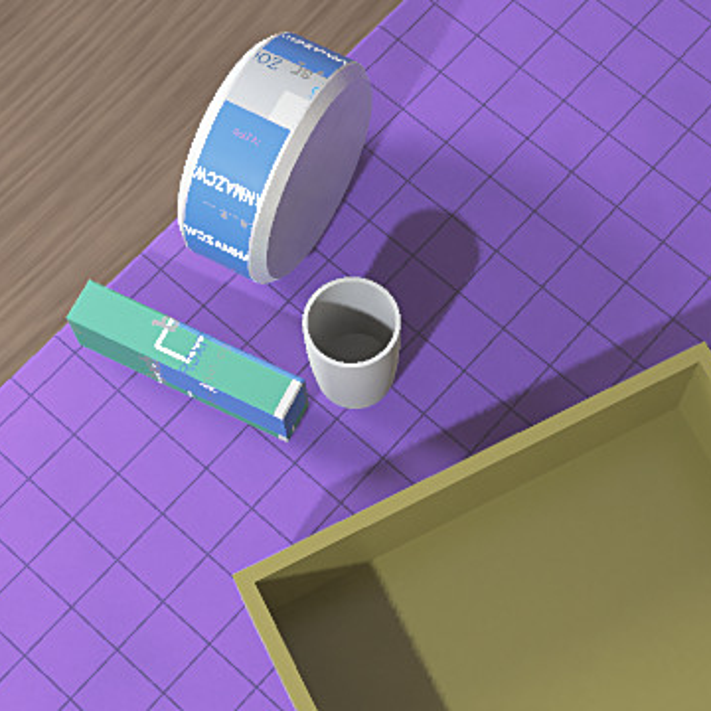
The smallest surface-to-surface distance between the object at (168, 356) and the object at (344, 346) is 0.5 centimetres.
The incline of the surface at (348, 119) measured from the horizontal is 90°.
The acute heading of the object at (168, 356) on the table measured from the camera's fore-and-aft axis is 59°.
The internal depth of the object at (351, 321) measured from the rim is 4.3 centimetres.
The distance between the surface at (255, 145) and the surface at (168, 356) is 8.3 centimetres.
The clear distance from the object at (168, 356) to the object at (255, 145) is 2.4 centimetres.
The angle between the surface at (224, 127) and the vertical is 69°.
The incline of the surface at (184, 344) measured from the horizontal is 0°.
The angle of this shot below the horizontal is 69°.
